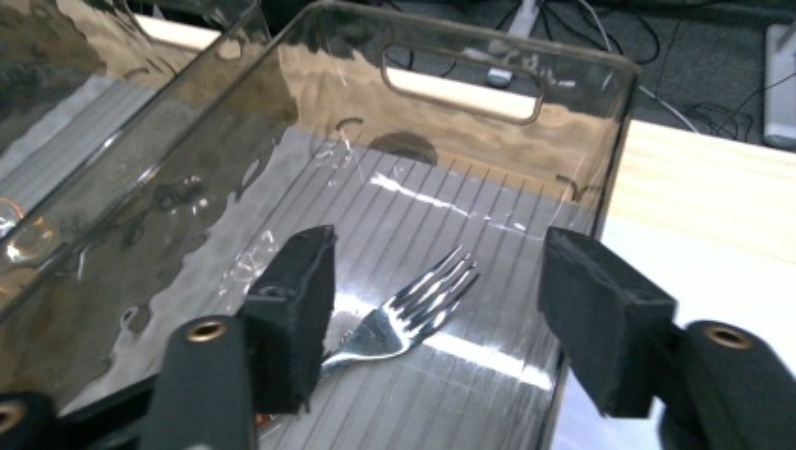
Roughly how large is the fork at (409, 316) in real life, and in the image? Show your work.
Real size ≈ 7.3 cm
Edges: (351, 360), (476, 267)
Size in pixels = √((476 - 351)² + (360 - 267)²) = 156 px
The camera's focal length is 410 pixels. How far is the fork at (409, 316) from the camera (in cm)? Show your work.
Distance = focal length × real size / size in pixels = 410 × 7.3 / 156 = 19.2 cm
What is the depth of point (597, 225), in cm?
10.1
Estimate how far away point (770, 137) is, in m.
1.070
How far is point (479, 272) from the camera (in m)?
0.198
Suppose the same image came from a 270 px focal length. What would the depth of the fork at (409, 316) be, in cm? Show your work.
Distance = focal length × real size / size in pixels = 270 × 7.3 / 156 = 12.6 cm
